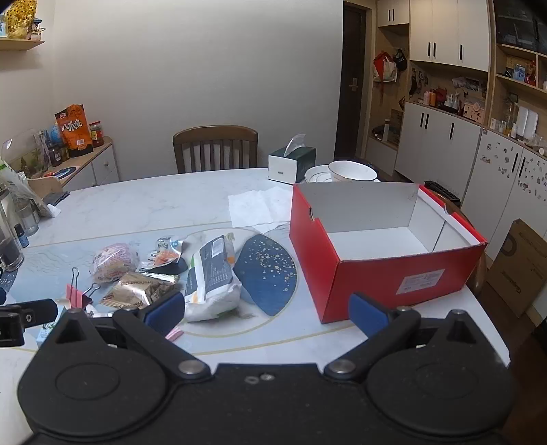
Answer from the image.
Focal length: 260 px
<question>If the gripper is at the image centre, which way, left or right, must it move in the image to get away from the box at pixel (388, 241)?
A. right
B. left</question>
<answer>B</answer>
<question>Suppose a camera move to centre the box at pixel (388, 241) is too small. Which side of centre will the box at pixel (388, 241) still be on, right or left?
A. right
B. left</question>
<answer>A</answer>
